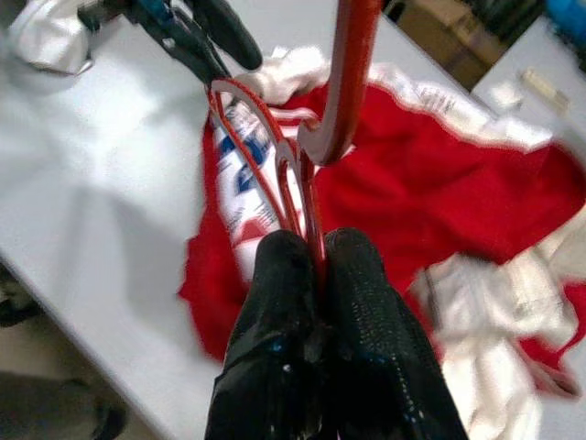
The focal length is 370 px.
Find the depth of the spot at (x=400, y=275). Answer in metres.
0.28 m

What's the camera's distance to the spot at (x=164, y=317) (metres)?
0.28 m

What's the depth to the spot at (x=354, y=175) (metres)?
0.30 m

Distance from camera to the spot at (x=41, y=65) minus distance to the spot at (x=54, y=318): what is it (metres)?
0.08 m

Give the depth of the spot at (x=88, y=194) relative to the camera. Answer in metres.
0.30 m

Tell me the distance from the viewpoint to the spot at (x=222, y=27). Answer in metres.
0.25 m

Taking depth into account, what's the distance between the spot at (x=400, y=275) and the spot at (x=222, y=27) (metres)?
0.22 m

